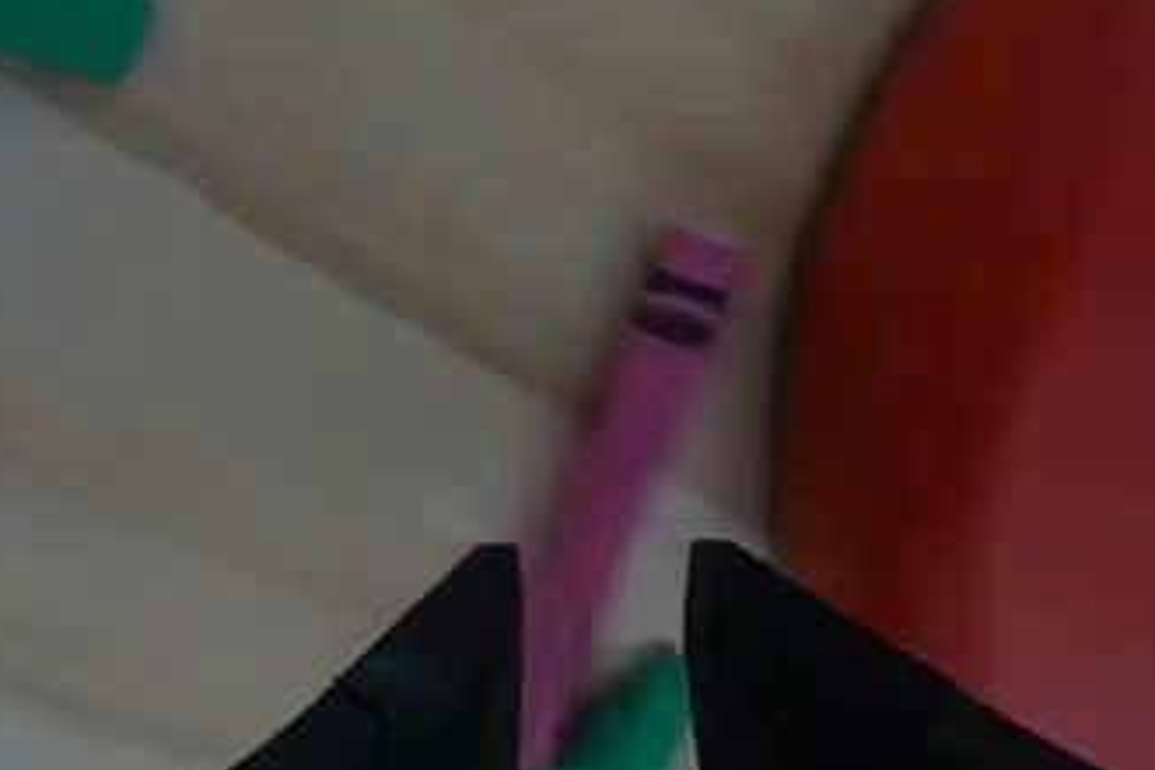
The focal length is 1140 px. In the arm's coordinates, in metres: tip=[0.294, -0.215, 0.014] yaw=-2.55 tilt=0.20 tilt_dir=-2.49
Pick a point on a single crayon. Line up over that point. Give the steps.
Single crayon: pixel (607, 470)
Going straight down, the gripper lands at: (566, 523)
Error right in the image ≈ 0.004 m
Error up in the image ≈ 0.007 m
Image right, in the arm's axes = (cos(yaw), sin(yaw)) = (cos(-2.55), sin(-2.55)) = (-0.830, -0.558)
Image up, in the arm's axes = (-sin(yaw), cos(yaw)) = (0.558, -0.830)
Move = error right × image right + error up × image up = 0.004 × (-0.830, -0.558) + 0.007 × (0.558, -0.830) = (0.001, -0.008) m
New position = tip + move = (0.294, -0.215) + (0.001, -0.008) = (0.295, -0.223) m
Length of the move = √(0.001² + (-0.008)²) = 0.008 m
Lined up before the move (within 0.02 m)? 0.008 < 0.02, so yes
